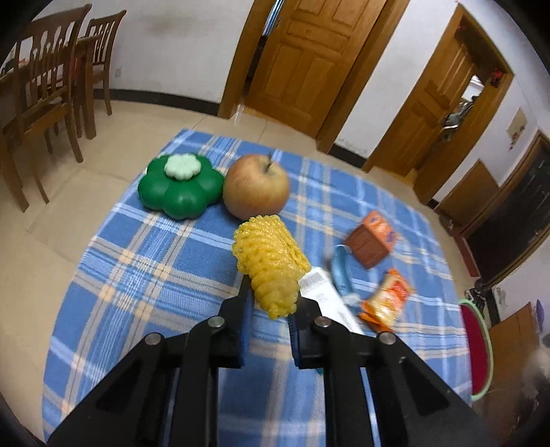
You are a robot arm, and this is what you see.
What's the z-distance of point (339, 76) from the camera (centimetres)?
roughly 135.7 cm

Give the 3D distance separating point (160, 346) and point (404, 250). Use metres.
roughly 0.339 m

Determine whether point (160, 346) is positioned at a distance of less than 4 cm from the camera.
no

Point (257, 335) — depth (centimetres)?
roughly 15.4 cm

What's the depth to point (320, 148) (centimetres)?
roughly 171.1 cm

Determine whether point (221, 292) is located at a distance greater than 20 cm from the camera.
no

